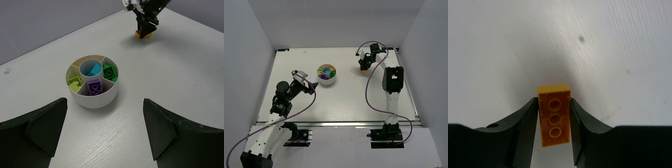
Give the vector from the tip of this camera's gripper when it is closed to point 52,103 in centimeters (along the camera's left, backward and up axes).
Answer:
(4.5, 2.7, 0.0)

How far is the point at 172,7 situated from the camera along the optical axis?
2.568 ft

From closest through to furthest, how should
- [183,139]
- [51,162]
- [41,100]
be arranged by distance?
1. [183,139]
2. [51,162]
3. [41,100]

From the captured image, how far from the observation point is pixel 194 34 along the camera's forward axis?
0.61 m

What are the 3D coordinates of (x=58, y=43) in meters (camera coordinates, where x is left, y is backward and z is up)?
(0.229, -0.613, 0.189)

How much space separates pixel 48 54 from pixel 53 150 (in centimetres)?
53.5

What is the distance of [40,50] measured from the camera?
590 millimetres

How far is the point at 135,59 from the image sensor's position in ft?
1.76

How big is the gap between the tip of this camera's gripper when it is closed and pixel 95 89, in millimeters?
208

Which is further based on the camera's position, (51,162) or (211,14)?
(211,14)

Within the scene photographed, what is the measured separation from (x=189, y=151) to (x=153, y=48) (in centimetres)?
55.9

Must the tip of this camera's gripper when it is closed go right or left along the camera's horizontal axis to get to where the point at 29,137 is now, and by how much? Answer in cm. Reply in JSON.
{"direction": "left", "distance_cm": 4.3}

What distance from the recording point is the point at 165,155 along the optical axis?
3.47 inches

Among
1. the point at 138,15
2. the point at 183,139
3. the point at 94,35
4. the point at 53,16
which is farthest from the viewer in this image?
the point at 94,35

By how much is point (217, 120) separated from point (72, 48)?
0.57 meters

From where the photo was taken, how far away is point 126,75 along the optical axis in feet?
1.62

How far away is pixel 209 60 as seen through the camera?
0.52m

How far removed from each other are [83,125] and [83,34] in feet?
1.42

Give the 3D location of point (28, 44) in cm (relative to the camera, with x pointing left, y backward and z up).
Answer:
(33.6, -56.5, 17.1)

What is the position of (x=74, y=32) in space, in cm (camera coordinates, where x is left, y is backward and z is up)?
(16.8, -65.6, 25.6)

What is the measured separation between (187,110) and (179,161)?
39.0cm

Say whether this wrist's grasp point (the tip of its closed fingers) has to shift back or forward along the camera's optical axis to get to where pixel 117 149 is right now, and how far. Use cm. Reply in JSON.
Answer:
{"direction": "forward", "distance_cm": 20.4}

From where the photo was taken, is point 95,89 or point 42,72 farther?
point 42,72

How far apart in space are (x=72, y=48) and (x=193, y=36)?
539mm

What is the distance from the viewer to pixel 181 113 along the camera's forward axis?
0.40 meters

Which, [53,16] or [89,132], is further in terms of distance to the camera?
[53,16]

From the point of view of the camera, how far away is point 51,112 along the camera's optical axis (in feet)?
0.36
